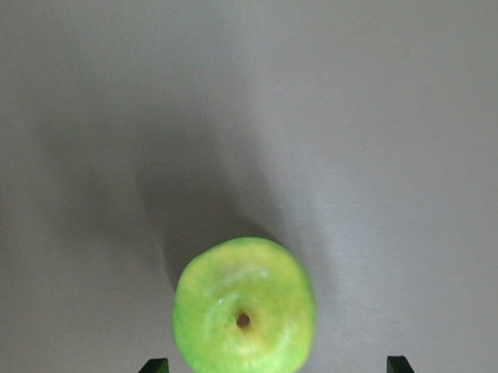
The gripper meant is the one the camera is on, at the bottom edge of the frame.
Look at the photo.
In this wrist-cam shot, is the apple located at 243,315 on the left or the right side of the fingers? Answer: left
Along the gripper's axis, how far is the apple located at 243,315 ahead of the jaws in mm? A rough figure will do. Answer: approximately 6 mm
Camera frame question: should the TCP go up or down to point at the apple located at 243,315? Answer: up
